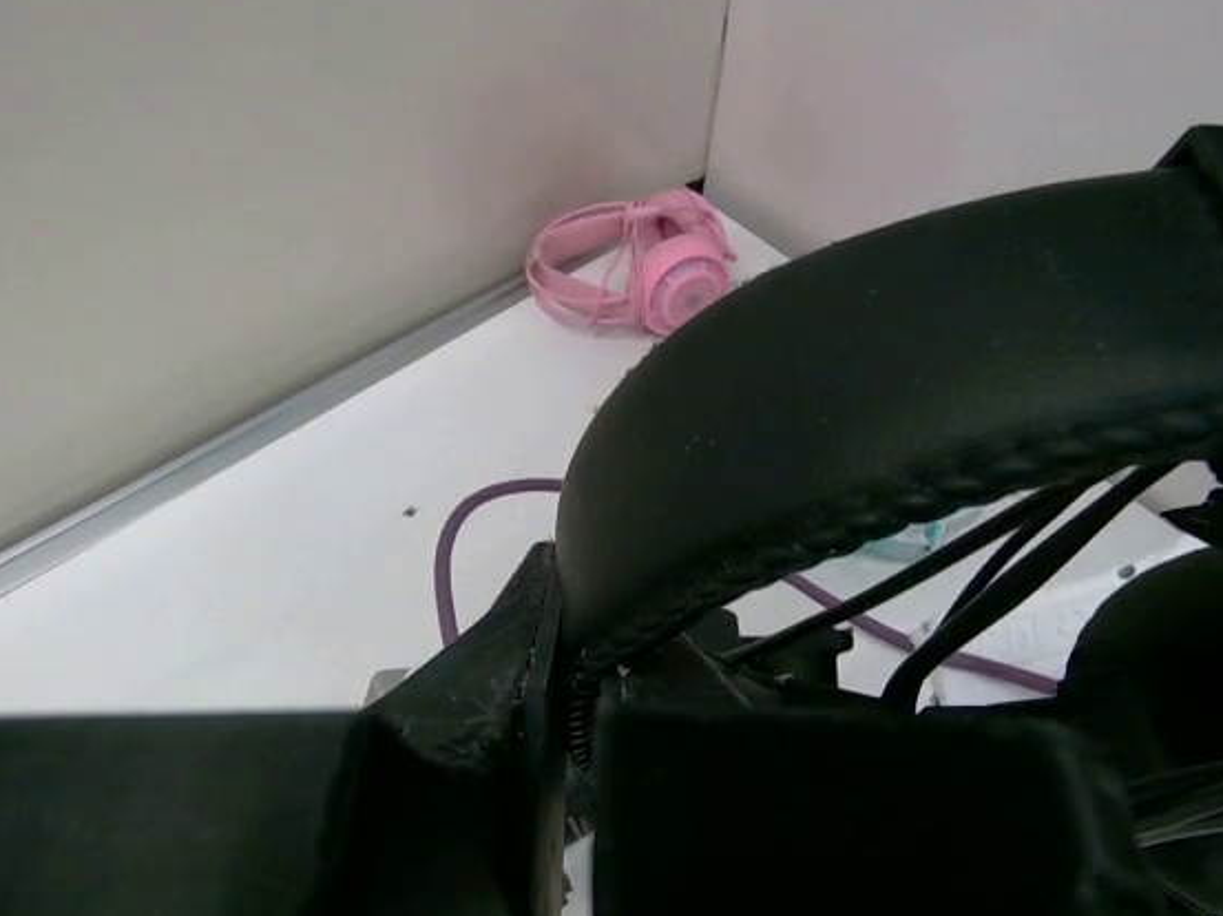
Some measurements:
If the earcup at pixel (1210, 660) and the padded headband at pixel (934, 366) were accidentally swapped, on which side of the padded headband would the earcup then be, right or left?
Left
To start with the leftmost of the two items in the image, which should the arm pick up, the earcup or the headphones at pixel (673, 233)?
The headphones
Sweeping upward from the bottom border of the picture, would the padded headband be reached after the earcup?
Yes
